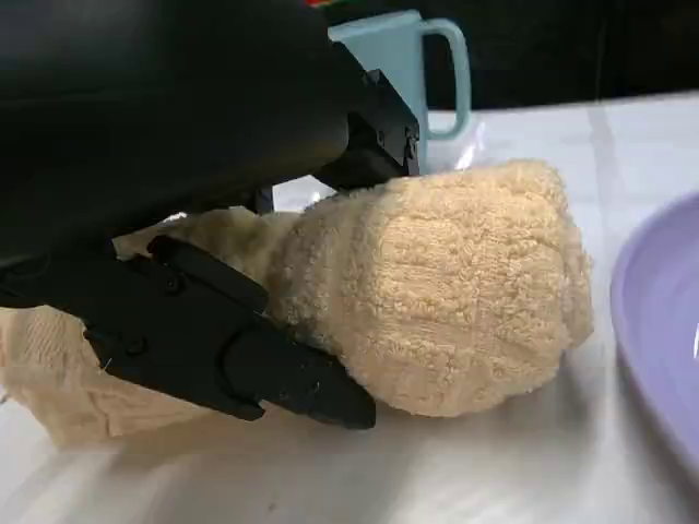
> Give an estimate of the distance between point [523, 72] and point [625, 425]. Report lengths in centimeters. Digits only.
73.1
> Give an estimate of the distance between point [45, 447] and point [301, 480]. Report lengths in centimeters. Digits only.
10.8
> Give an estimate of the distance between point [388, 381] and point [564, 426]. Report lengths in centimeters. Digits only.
5.7
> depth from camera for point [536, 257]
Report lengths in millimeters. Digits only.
91
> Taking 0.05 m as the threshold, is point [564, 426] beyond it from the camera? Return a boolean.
True
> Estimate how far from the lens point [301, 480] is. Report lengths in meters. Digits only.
0.125
